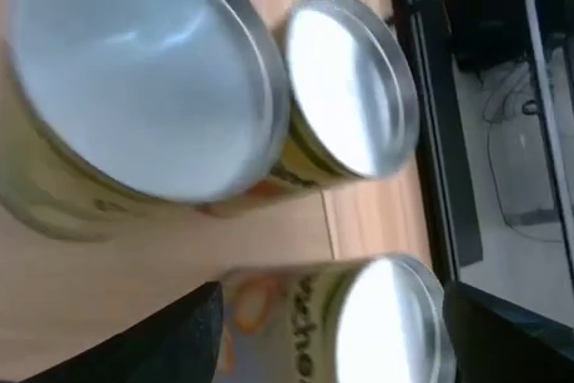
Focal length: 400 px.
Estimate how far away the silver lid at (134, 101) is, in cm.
10.5
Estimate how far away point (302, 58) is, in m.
0.13
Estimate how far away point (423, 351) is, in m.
0.15
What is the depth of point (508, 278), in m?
2.50
